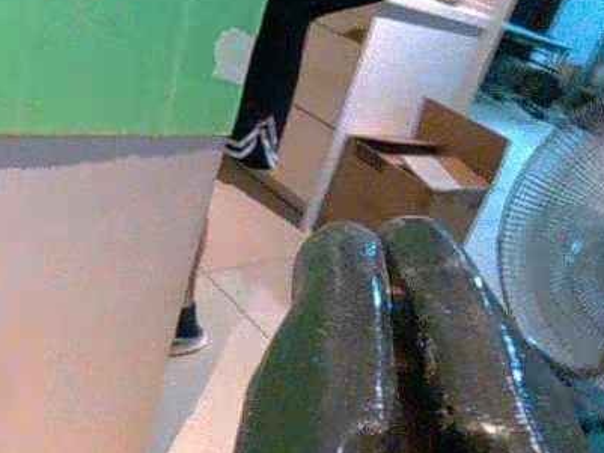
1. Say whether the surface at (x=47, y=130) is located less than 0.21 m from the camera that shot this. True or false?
false
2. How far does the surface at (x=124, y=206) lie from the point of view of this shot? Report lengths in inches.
20.8 in
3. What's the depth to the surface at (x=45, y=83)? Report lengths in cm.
42.7 cm
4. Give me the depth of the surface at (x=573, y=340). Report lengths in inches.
32.1 in
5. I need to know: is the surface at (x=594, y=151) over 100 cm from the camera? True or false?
false
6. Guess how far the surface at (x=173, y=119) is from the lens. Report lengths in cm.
51.2 cm
